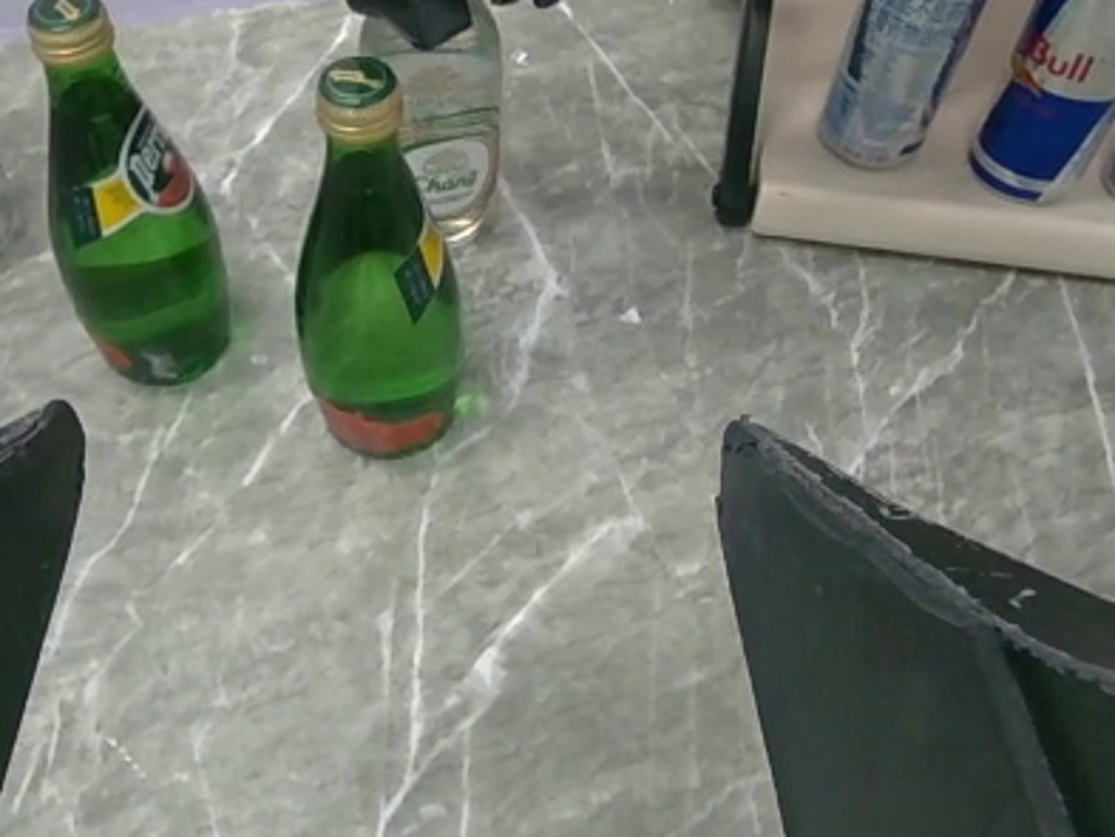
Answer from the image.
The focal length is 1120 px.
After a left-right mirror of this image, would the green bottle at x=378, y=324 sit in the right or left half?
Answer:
right
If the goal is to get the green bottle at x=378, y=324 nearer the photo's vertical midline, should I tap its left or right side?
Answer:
left
